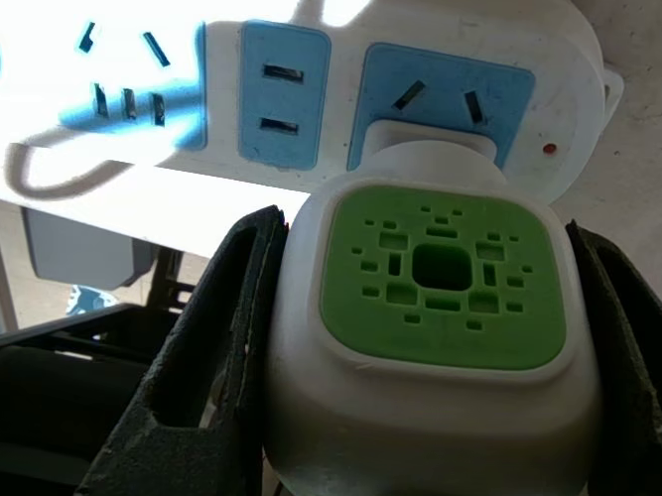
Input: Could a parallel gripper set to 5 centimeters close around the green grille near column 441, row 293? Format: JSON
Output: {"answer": true}
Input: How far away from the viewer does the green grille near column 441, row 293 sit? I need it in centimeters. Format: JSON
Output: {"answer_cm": 8.8}
